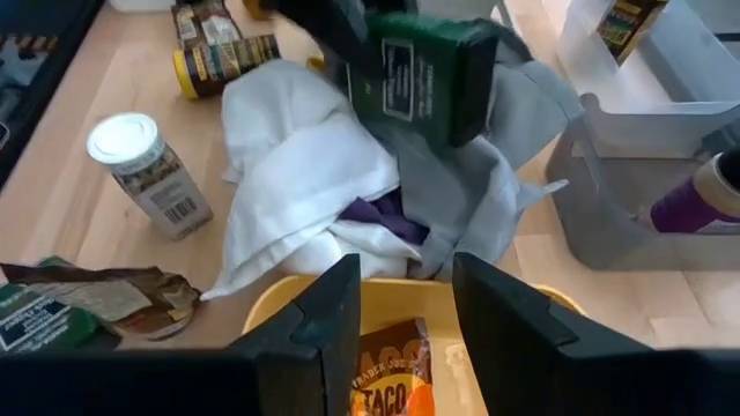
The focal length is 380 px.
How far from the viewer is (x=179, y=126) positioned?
1.307 feet

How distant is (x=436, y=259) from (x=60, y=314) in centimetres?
26.5

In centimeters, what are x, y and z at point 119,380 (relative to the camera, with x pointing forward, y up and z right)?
(3.5, -1.6, -2.4)

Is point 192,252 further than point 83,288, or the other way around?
point 192,252

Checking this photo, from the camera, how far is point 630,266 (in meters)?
0.315

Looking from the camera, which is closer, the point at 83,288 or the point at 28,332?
the point at 83,288

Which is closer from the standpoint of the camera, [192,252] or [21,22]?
[192,252]

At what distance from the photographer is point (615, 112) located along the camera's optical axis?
0.344 metres

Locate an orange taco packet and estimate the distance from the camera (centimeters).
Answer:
(387, 387), 25.1 centimeters

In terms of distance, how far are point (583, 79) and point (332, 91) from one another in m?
0.331

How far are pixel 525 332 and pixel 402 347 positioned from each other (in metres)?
0.214

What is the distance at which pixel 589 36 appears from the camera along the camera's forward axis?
40.9 cm

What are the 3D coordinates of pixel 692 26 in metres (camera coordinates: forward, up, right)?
(0.423, 0.206, 0.368)

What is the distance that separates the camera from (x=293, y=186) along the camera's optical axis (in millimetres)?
218

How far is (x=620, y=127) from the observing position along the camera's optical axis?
0.359 metres

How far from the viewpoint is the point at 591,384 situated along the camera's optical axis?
0.161ft

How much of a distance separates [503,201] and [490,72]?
0.070m

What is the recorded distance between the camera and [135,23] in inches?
19.10
